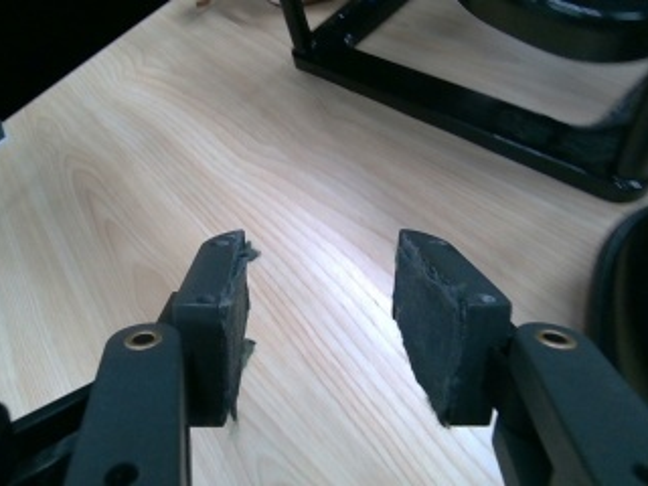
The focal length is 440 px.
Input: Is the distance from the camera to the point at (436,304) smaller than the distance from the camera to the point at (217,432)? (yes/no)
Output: Yes.
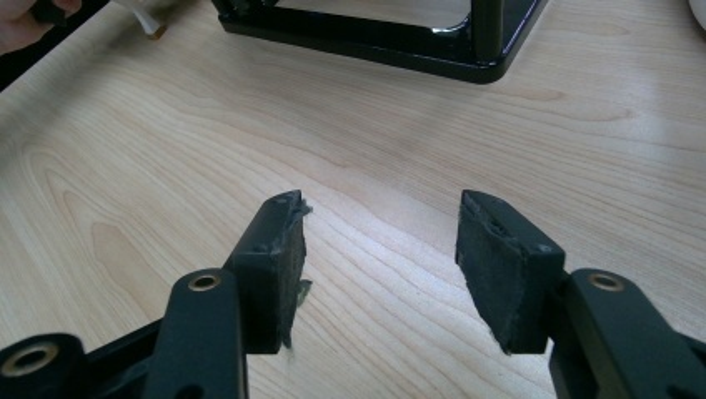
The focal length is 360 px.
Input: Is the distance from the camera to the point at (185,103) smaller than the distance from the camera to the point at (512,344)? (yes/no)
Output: No.
